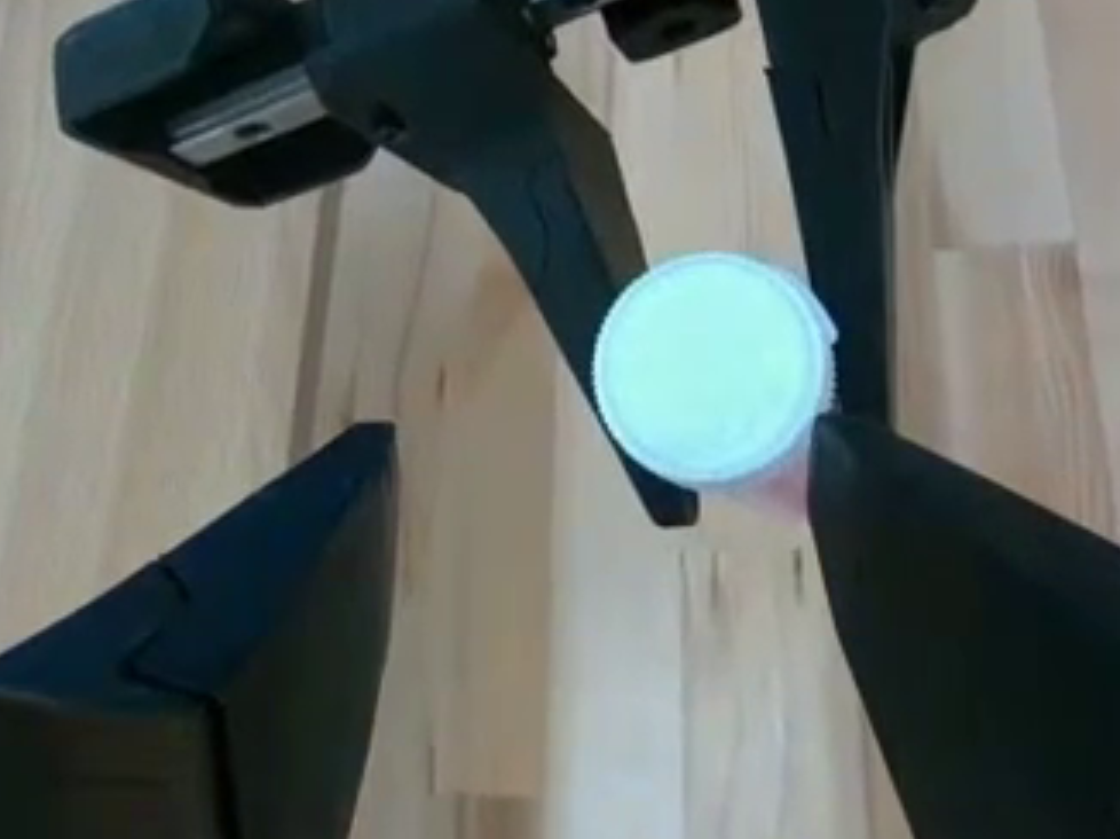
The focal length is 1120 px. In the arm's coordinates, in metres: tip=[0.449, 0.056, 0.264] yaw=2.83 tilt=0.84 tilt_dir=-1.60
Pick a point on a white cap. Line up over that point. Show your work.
White cap: at (712, 366)
Going straight down, the gripper lands at: (798, 700)
Error right in the image ~ 0.010 m (as if seen from straight overhead; perspective puts the point's pixel left of the landing spot)
Error up in the image ~ 0.015 m
Image right, in the arm's axes = (cos(yaw), sin(yaw)) = (cos(2.83), sin(2.83)) = (-0.952, 0.307)
Image up, in the arm's axes = (-sin(yaw), cos(yaw)) = (-0.307, -0.952)
Move = error right * image right + error up * image up = 0.010 * (-0.952, 0.307) + 0.015 * (-0.307, -0.952) = (-0.014, -0.011) m
New position = tip + move = (0.449, 0.056) + (-0.014, -0.011) = (0.435, 0.045) m
Length of the move = sqrt((-0.014)**2 + (-0.011)**2) = 0.018 m
Already lined up (within 0.02 m)? 0.018 < 0.02, so yes
